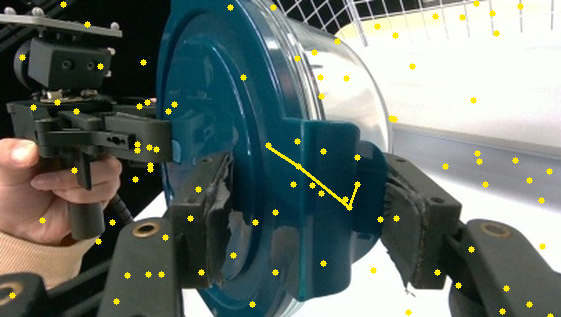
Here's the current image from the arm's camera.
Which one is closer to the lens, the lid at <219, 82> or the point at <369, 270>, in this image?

the lid at <219, 82>

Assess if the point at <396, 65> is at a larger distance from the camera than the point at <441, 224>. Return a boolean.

true

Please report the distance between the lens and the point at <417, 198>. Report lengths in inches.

2.8 inches

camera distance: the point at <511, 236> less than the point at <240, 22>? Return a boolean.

true

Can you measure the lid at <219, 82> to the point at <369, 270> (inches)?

8.3 inches

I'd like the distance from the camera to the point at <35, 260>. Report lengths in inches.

9.5 inches

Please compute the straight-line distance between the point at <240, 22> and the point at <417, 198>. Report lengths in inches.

2.6 inches

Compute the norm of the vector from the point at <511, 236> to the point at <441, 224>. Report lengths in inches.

0.5 inches

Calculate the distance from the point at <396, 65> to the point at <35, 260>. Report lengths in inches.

17.4 inches

